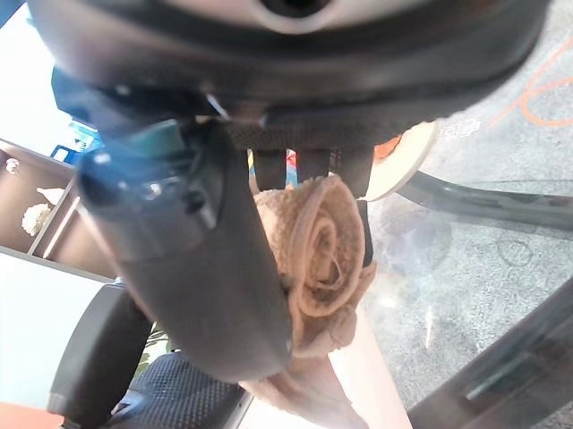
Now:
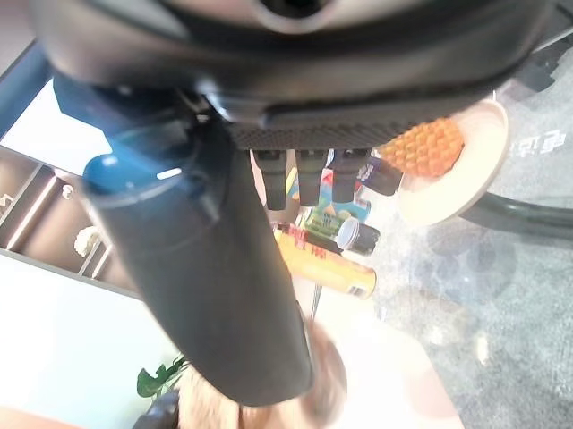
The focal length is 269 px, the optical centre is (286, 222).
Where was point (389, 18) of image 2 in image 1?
on the gripper
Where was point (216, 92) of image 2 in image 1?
on the gripper
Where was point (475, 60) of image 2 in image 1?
on the gripper
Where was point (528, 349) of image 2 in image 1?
[457, 312]
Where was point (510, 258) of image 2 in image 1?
[447, 236]
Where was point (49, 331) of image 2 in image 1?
out of view
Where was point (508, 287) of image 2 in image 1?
[444, 260]
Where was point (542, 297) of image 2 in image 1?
[470, 268]
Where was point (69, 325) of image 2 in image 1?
[19, 308]
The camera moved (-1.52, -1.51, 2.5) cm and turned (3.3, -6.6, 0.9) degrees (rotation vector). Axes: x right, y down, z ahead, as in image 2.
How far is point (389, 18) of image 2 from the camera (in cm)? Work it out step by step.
Same point in image 1: it moves with the camera, so can't triangulate
Depth by eye ≈ 3.7 cm
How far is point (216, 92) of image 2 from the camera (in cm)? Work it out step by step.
Same point in image 1: it moves with the camera, so can't triangulate
Depth by eye ≈ 4.8 cm
